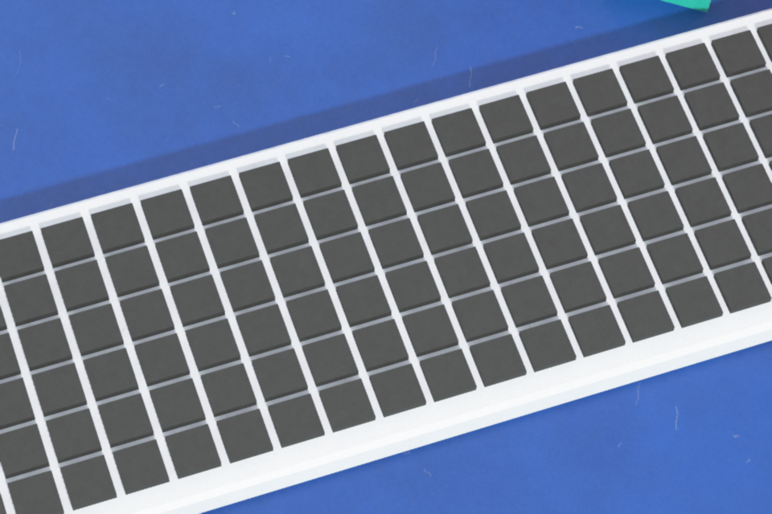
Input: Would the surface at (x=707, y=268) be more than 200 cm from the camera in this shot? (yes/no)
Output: no
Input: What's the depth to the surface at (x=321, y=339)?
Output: 96.0 cm
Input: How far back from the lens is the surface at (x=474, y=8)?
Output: 104.9 cm
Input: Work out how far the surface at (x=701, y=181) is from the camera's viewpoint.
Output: 99.2 cm
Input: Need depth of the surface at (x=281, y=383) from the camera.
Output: 94.8 cm
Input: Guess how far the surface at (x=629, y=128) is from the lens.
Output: 100.3 cm
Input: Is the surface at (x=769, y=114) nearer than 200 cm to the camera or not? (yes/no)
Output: yes
